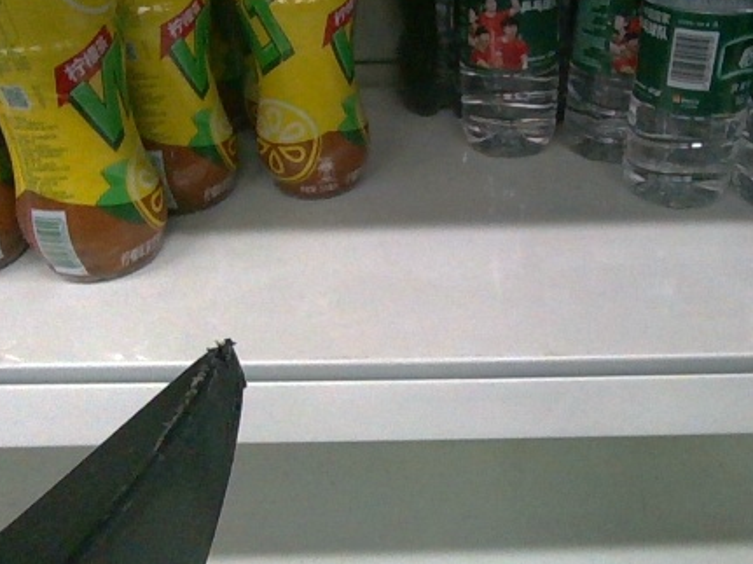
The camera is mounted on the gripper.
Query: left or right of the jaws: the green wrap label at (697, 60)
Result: right
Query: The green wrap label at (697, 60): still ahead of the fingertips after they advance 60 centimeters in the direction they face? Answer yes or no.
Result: no
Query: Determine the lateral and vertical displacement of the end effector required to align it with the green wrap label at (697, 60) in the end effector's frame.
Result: 11.4 centimeters to the right, 4.3 centimeters down
